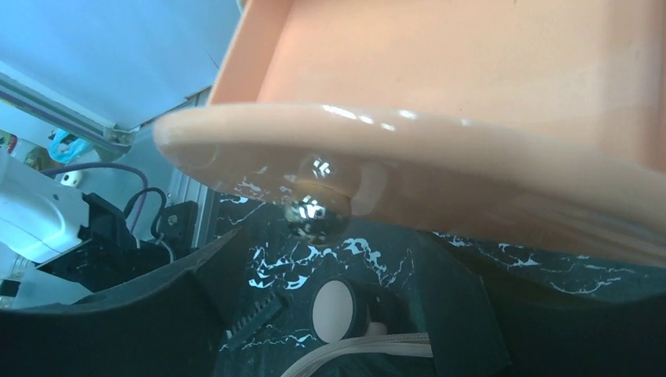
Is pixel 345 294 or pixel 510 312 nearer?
pixel 510 312

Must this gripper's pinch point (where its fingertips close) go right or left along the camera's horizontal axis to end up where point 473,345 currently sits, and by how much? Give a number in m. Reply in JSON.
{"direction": "right", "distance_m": 0.037}

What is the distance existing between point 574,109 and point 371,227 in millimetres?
232

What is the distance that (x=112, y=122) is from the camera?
67.2 centimetres

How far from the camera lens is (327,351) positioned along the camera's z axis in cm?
18.7

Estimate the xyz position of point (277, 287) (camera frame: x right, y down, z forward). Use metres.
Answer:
(-0.059, 0.101, 0.360)

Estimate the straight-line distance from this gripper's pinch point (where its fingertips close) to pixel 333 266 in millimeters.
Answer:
196

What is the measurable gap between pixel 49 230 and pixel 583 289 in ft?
1.463

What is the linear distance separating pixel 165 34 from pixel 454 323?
1.821 ft

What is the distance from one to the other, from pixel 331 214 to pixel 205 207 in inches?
15.90

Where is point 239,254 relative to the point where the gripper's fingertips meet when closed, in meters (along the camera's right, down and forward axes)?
(-0.036, 0.006, -0.011)

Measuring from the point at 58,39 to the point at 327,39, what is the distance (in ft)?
1.749

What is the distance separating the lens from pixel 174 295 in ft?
0.268

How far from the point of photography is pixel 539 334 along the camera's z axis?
58 millimetres

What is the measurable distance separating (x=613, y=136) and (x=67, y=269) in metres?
0.436

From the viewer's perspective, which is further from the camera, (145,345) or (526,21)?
(526,21)

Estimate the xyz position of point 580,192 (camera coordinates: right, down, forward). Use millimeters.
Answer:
(50, 0, 68)

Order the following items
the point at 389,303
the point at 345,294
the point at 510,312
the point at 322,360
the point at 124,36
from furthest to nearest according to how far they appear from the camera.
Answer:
the point at 124,36
the point at 389,303
the point at 345,294
the point at 322,360
the point at 510,312

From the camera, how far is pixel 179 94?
608 mm

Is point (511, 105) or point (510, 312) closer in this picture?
point (510, 312)

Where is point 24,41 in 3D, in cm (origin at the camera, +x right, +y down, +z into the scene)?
(-46.1, -22.5, 50.4)

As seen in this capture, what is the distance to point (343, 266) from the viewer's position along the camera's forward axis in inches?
13.07

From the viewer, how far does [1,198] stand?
27.9 centimetres

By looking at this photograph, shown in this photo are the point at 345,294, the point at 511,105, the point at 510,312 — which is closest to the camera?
the point at 510,312

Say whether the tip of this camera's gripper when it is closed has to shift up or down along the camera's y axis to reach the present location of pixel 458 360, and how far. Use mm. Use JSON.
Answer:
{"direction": "down", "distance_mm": 29}

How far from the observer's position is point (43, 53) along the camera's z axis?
0.524 metres

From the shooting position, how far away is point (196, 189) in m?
0.502
